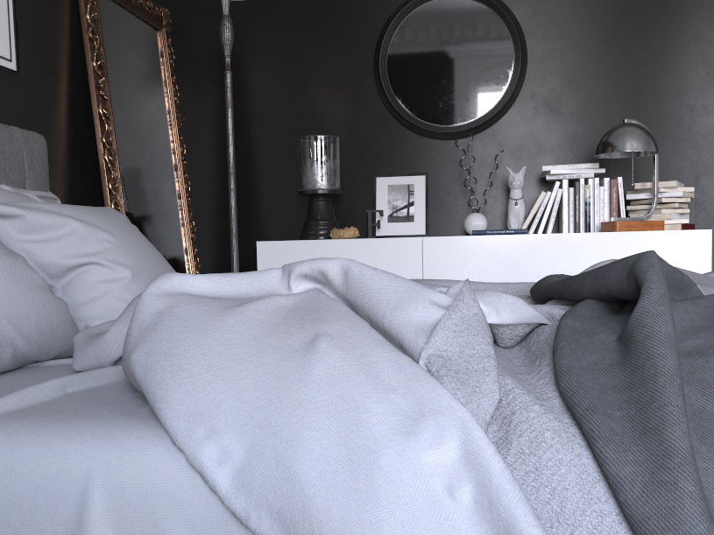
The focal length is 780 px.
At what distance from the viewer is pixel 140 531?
108cm

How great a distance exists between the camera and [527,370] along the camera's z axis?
3.95 feet

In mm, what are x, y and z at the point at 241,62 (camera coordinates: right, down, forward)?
(-735, -1300, 5005)

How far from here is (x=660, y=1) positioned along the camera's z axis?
460cm

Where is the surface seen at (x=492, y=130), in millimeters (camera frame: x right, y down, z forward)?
(825, -828, 4769)

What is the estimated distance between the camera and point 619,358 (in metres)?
1.08

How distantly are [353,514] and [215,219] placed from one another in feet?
14.0

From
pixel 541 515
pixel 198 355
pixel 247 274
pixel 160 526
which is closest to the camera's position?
pixel 541 515

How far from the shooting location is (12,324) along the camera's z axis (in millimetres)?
1605

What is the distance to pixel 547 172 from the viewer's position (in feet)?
14.6

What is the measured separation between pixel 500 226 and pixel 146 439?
3.88 m

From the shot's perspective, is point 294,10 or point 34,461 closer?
point 34,461

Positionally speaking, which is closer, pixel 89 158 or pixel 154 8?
pixel 89 158

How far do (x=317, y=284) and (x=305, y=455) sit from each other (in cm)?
52

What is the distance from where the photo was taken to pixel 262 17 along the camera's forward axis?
196 inches

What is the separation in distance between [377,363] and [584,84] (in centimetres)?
399

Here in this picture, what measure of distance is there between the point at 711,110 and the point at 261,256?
2738 mm

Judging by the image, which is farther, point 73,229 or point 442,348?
point 73,229

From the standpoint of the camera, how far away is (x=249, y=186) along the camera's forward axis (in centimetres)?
502

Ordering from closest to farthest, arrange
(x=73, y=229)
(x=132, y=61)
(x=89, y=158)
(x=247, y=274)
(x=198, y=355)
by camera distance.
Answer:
(x=198, y=355), (x=247, y=274), (x=73, y=229), (x=89, y=158), (x=132, y=61)

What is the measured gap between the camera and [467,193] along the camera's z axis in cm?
480

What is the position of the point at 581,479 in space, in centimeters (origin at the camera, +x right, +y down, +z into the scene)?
(27, 26, 93)

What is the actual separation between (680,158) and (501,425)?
4045mm
